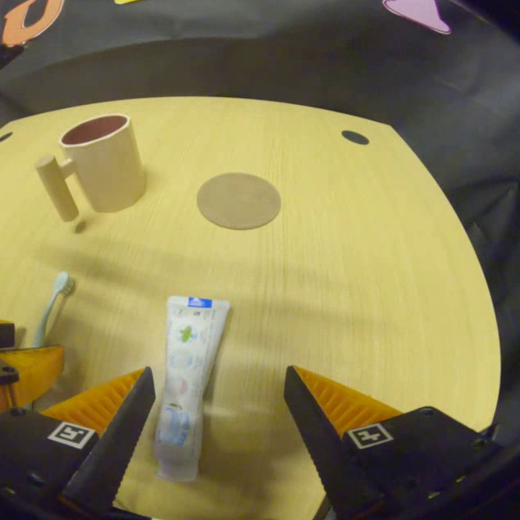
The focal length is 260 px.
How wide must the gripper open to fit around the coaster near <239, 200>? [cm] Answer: The coaster near <239, 200>: about 9.5 cm.
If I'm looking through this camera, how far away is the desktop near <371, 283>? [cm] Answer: 23.0 cm.
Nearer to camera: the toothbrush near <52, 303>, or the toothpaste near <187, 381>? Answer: The nearer one is the toothpaste.
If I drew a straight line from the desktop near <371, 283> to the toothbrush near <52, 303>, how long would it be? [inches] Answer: Roughly 12.0 in.
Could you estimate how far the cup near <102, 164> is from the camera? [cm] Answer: Looks like 22.5 cm.
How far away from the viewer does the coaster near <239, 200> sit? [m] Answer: The coaster near <239, 200> sits about 0.292 m away.
